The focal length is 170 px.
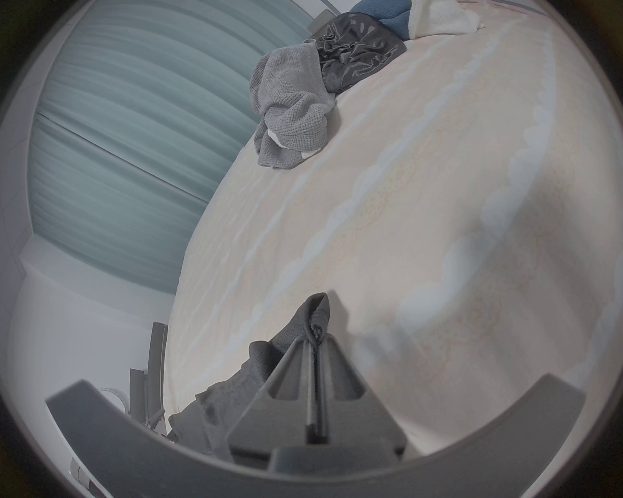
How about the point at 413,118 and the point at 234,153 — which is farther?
the point at 234,153

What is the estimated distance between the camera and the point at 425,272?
0.066 meters

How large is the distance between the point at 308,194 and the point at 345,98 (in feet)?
0.579

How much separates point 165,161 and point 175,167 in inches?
3.87

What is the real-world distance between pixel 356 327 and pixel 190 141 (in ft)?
4.971

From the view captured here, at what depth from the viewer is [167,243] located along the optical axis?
1.417 metres

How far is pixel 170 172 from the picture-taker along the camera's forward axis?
1.025 m

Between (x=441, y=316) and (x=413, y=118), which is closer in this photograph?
(x=441, y=316)

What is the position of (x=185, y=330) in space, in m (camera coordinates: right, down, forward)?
(-0.332, 0.214, 0.352)

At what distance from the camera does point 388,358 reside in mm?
63

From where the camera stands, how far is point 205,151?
1036mm

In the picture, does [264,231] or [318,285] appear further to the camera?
[264,231]

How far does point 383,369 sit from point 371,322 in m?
0.023

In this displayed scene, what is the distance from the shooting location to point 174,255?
154.4cm

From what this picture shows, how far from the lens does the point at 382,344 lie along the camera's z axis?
0.223ft

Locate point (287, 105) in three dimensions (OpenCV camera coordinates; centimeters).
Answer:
(-2.6, -16.2, 15.2)

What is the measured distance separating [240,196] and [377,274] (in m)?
0.347

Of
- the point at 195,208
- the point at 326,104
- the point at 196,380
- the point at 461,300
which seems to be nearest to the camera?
the point at 461,300

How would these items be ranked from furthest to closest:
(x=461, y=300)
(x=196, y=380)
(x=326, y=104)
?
1. (x=196, y=380)
2. (x=326, y=104)
3. (x=461, y=300)

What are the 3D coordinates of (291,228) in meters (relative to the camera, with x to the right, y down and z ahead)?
(-0.017, -0.019, 0.151)

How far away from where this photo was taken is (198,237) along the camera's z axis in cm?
73.0

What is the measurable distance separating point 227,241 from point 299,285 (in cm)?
22.3

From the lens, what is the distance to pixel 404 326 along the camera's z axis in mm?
64
